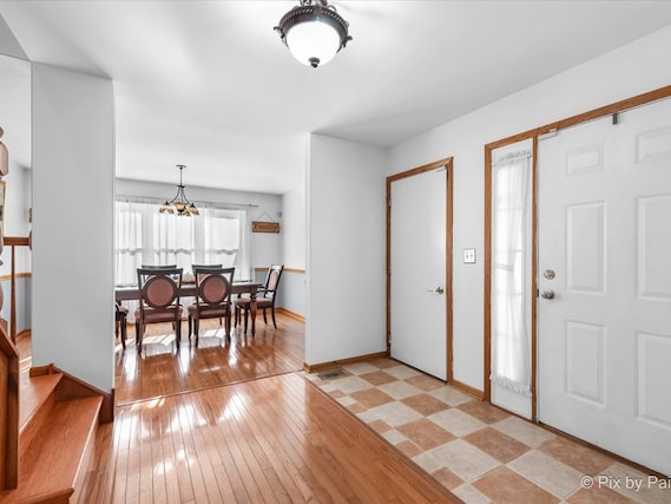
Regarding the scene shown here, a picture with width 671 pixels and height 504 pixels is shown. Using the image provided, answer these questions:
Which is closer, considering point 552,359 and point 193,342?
point 552,359

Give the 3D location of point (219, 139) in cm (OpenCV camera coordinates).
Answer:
(-135, -132, 389)

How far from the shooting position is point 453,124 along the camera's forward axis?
3.17m

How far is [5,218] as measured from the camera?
172 inches

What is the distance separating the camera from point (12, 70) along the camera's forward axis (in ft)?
8.04

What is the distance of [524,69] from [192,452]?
3375 mm

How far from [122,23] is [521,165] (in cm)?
280

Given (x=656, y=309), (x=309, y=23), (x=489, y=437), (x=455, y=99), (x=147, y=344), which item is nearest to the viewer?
(x=309, y=23)

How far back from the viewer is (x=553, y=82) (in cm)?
237

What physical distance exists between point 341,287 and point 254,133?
1.96 metres

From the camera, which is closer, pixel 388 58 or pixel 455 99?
pixel 388 58

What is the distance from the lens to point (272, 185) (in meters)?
6.39

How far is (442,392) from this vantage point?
117 inches

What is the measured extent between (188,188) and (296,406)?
16.6ft

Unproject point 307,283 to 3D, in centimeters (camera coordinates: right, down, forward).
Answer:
(-30, 34, 354)

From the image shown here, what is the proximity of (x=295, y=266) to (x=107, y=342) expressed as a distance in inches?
173

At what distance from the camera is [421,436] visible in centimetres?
225

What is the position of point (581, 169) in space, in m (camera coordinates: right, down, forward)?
(1.65, -0.55, 2.18)

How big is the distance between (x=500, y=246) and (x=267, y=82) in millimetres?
2265

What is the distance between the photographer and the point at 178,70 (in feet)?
7.83

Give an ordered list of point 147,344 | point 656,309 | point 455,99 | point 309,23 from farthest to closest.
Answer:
point 147,344 → point 455,99 → point 656,309 → point 309,23

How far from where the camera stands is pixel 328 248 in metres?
3.63

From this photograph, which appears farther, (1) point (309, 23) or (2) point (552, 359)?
(2) point (552, 359)
